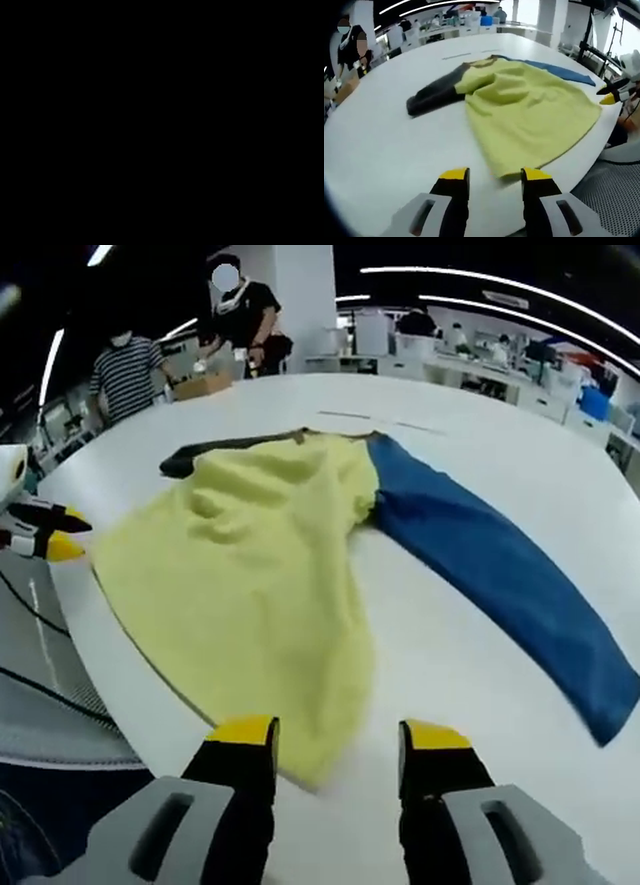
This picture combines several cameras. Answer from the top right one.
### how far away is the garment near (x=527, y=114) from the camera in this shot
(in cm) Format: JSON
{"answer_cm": 21.3}

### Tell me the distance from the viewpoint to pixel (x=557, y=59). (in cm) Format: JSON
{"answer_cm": 47.0}

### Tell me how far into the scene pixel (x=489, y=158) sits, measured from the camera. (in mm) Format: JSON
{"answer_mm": 160}

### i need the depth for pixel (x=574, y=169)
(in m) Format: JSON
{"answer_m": 0.132}

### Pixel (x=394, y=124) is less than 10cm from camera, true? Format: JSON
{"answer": false}

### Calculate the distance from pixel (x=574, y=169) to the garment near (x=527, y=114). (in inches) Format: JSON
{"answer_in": 5.3}

